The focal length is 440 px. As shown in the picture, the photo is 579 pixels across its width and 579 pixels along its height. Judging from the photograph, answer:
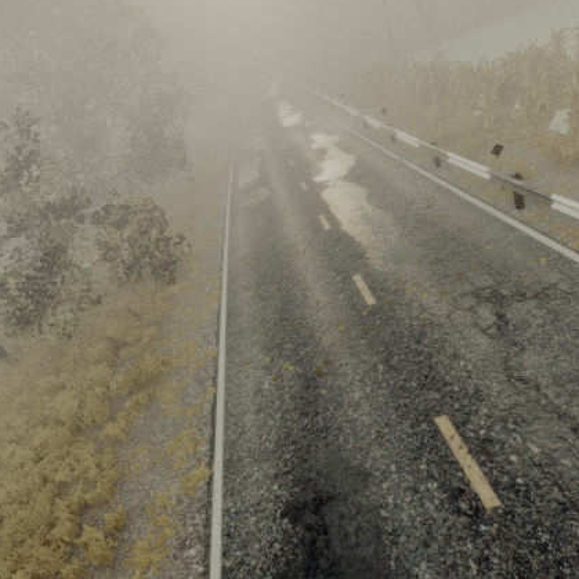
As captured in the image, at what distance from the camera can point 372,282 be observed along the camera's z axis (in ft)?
34.0

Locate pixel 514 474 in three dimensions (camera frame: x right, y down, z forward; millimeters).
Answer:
(2676, 2228, 5257)

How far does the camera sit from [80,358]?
1281 centimetres

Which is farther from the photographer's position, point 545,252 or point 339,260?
point 339,260

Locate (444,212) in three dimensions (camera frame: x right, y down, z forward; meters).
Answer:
(4.02, -1.96, 12.23)

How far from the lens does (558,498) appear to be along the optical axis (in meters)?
4.86

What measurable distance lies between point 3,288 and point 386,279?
38.8ft

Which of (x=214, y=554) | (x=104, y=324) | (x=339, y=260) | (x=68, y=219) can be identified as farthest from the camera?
(x=104, y=324)

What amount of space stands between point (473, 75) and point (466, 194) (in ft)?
32.5

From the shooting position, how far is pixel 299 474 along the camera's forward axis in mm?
6413

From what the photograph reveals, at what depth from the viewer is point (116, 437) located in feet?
29.7

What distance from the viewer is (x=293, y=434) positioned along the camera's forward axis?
717 centimetres

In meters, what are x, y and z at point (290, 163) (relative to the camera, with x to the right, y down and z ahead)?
(-0.02, -6.37, 23.75)

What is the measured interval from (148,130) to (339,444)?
72.1 ft

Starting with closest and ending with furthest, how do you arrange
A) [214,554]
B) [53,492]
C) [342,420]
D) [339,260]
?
[214,554], [342,420], [53,492], [339,260]

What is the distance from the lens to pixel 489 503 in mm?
5045

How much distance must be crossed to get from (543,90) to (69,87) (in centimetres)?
2218

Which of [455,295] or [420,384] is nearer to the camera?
[420,384]

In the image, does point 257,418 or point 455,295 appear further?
point 455,295

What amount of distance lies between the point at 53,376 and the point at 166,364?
3958 mm

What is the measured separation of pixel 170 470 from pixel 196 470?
2.70 ft

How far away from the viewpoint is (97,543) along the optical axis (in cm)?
650

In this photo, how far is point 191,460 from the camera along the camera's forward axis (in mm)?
7846
